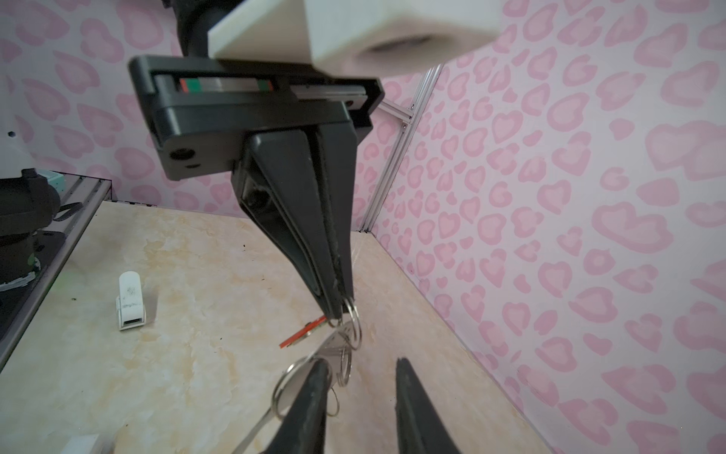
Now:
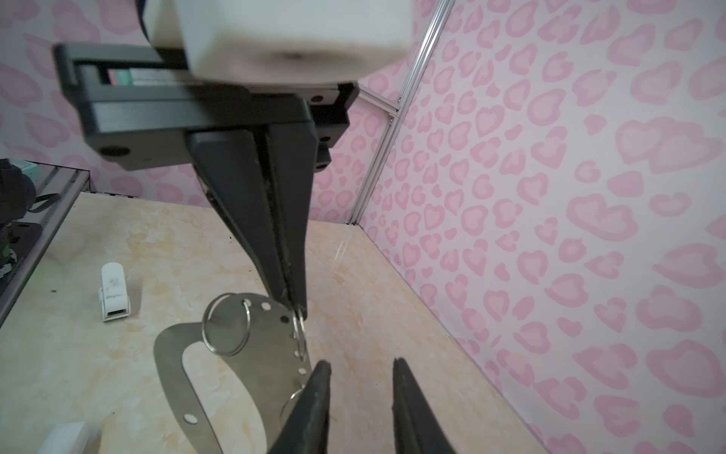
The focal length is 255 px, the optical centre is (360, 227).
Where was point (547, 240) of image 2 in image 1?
[571, 250]
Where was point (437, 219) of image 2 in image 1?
[452, 227]
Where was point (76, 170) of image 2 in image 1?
[99, 180]
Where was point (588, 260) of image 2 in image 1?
[617, 273]
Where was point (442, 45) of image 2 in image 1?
hidden
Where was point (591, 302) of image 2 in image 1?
[622, 318]
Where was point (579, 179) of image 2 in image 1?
[605, 187]
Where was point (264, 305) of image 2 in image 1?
moved
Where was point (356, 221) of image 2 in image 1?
[368, 229]
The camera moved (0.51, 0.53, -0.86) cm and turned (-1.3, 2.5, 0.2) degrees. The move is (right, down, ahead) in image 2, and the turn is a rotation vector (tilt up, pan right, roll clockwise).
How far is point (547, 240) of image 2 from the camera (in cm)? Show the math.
Match in image 1: (571, 250)
Lens distortion: small
Corrected for the turn = (571, 250) rotated by (1.3, -2.5, -0.2) degrees = (553, 243)
Parallax in x = 553 - 547 = 6 px, too small to triangulate
Depth by eye ≈ 51.4 cm
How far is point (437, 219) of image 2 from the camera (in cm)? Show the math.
Match in image 1: (452, 227)
Lens distortion: small
Corrected for the turn = (452, 227) rotated by (1.3, -2.5, -0.2) degrees = (440, 221)
Parallax in x = 440 - 437 = 3 px, too small to triangulate
Depth by eye ≈ 71.8 cm
